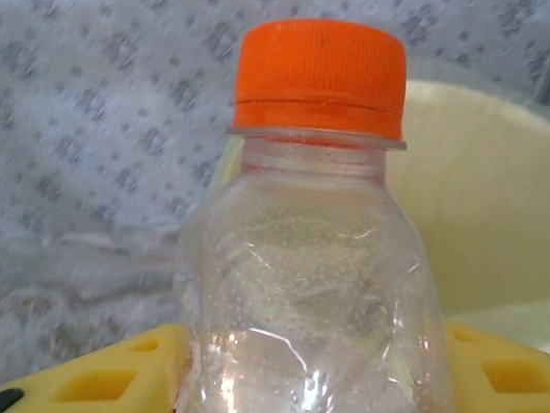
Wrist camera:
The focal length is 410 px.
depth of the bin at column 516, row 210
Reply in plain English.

346 mm or so.

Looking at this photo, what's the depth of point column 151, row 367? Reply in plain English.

It's about 73 mm away.

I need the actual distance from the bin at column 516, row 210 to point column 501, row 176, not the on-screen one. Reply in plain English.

About 33 mm apart.

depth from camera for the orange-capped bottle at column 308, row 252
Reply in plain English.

About 75 mm from the camera.

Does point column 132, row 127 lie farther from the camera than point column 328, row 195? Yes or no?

Yes.

